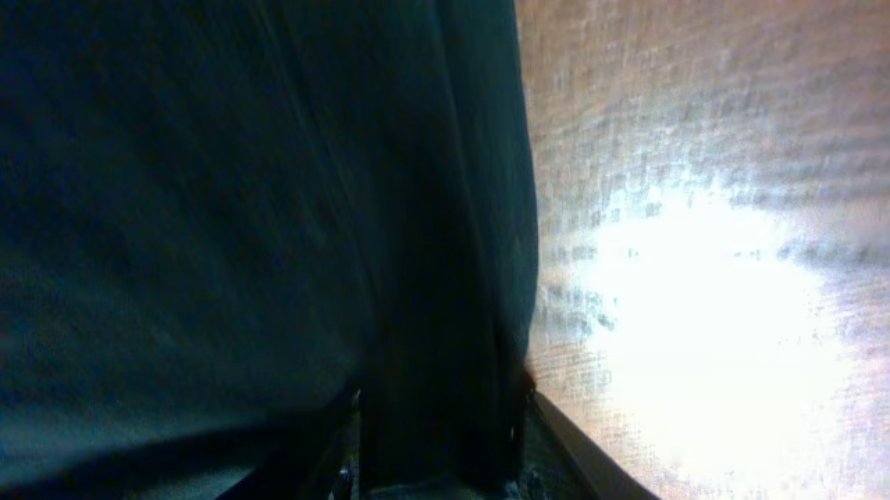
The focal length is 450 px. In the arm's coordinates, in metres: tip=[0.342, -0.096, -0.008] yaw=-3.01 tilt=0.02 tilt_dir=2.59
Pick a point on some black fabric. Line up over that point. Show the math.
Black fabric: at (270, 227)
Spot straight below the gripper: (439, 409)
Gap right in the image ≈ -0.030 m
Gap up in the image ≈ 0.040 m
Image right, in the arm's axes = (cos(yaw), sin(yaw)) = (cos(-3.01), sin(-3.01)) = (-0.991, -0.131)
Image up, in the arm's axes = (-sin(yaw), cos(yaw)) = (0.131, -0.991)
Move = gap right × image right + gap up × image up = -0.030 × (-0.991, -0.131) + 0.040 × (0.131, -0.991) = (0.035, -0.036) m
Goal = tip + move = (0.342, -0.096) + (0.035, -0.036) = (0.377, -0.132) m
Length of the move = √(0.035² + (-0.036)²) = 0.050 m
Lined up before moving (within 0.02 m)? 0.050 ≥ 0.02, so no
